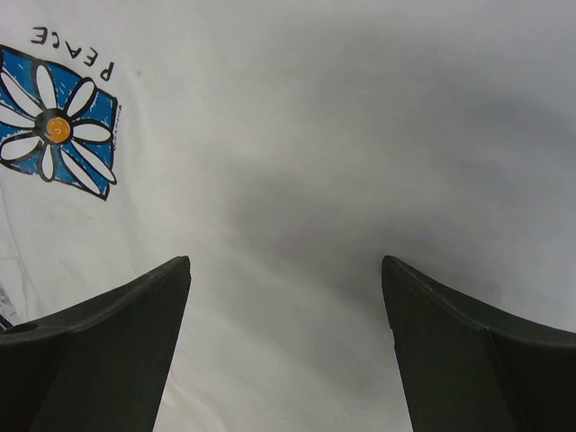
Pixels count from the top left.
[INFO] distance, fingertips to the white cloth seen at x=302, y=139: 5 centimetres
